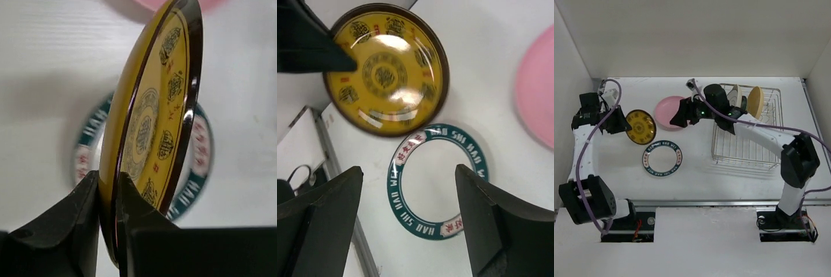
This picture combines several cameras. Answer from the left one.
Prompt: What distance separates the small yellow plate at (151, 125) from the camera? Round it.
Response: 20 cm

Prompt: Order the spot at (111, 151) and the lettered-rim plate at (201, 152) by distance to the camera: which is closest?
Response: The spot at (111, 151)

Prompt: Tell me the distance between the lettered-rim plate at (201, 152) and the small yellow plate at (151, 125). Round it.
Response: 19 cm

